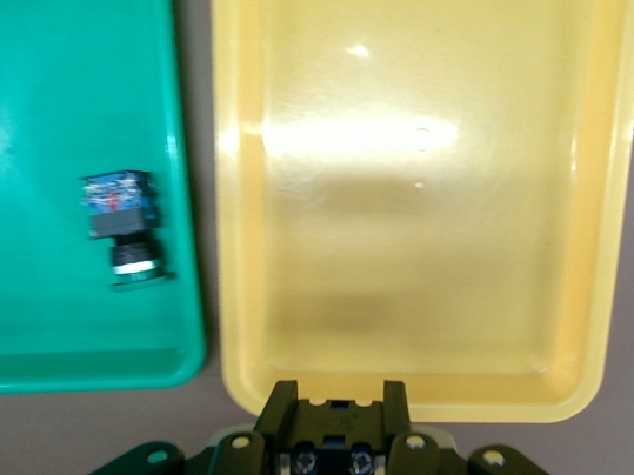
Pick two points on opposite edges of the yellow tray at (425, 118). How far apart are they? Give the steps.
True size ≈ 26.4 cm
Opposite edges: (218, 191), (625, 191)
Size in the image = 625 - 218 = 407 px
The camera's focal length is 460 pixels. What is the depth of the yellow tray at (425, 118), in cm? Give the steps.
Distance from the camera = focal length · true size / size in the image = 460 · 26.4 / 407 = 29.8 cm
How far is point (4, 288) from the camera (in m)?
0.327
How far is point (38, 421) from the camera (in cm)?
34.7
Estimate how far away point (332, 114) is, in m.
0.309
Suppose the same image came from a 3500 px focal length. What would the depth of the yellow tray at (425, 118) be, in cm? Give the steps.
Distance from the camera = focal length · true size / size in the image = 3500 · 26.4 / 407 = 227.0 cm
